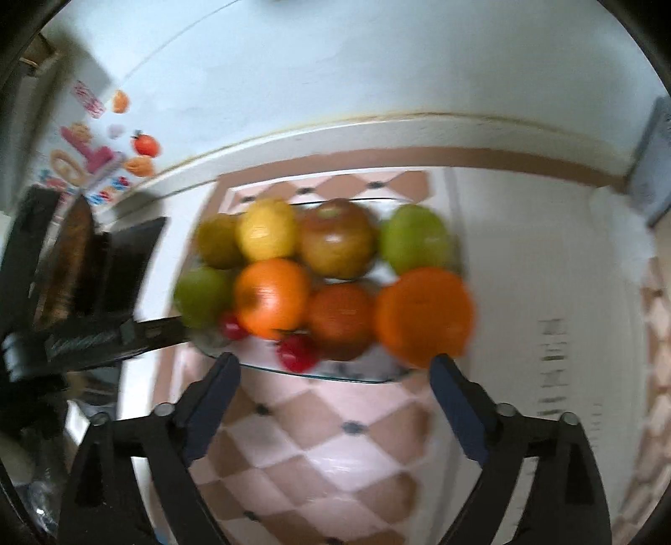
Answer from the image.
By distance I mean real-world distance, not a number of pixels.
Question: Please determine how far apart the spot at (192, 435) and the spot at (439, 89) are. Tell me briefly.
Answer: My estimate is 12.9 inches.

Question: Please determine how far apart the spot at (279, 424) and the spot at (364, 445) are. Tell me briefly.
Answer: My estimate is 2.9 inches.

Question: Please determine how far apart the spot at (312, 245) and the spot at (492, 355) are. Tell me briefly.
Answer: My estimate is 6.5 inches.

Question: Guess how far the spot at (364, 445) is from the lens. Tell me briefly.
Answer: That's 6.8 inches.

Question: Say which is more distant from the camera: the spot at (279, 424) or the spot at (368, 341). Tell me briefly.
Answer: The spot at (279, 424) is the farther one.

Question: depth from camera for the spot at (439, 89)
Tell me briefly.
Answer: Maybe 7.8 inches.

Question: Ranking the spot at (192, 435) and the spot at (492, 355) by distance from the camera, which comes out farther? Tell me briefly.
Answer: The spot at (492, 355) is the more distant one.

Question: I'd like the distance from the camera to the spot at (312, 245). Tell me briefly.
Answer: Somewhere near 7.3 inches.

